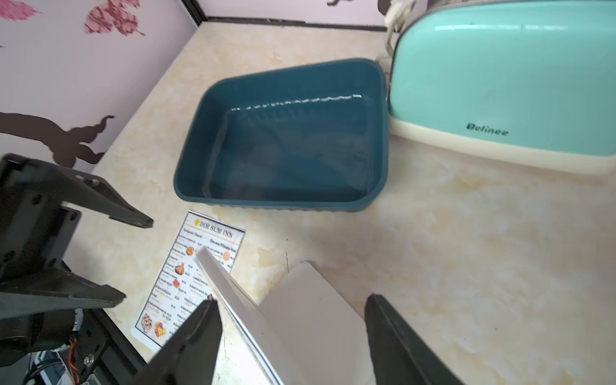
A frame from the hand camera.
In this image, the depth of the point at x=458, y=97 is roughly 29.3 centimeters.
Measured point to point, the point at x=446, y=42 and the point at x=435, y=131 are 13.3 centimeters apart.
In camera coordinates, the point at x=139, y=215 has a depth of 19.9 centimeters.
The distance from the camera to the point at x=107, y=264 is 46.8 centimeters.
The range from the camera to the point at x=446, y=42 is 24.7 centimeters.
The range from the camera to the point at x=435, y=131 is 35.7 centimeters.
